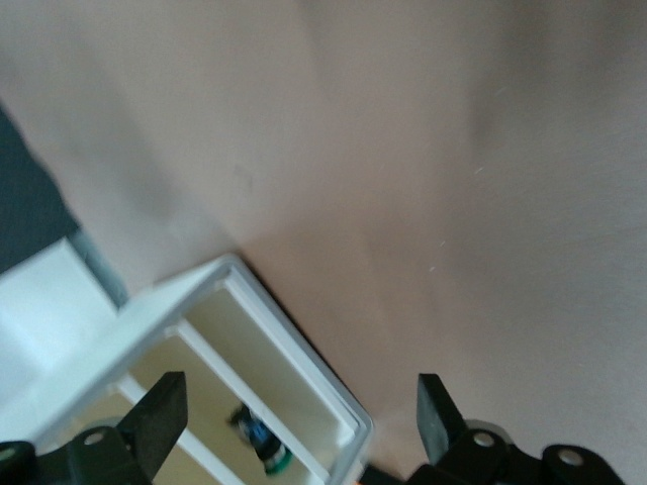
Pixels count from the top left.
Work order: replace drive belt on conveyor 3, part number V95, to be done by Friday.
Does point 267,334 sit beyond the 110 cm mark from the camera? No.
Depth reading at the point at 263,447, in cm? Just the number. 42.1
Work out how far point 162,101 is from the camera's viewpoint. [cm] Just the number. 34.2
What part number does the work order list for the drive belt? V95
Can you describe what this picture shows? Two black gripper fingers reach in from the bottom edge over a pale surface, with a white divided box holding a small dark and green item at the lower left.
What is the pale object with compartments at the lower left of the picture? A divided storage box
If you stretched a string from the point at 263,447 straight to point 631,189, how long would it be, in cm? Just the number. 40.2
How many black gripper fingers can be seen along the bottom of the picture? Two
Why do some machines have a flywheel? A flywheel stores rotational energy and helps keep the machine's speed steady.
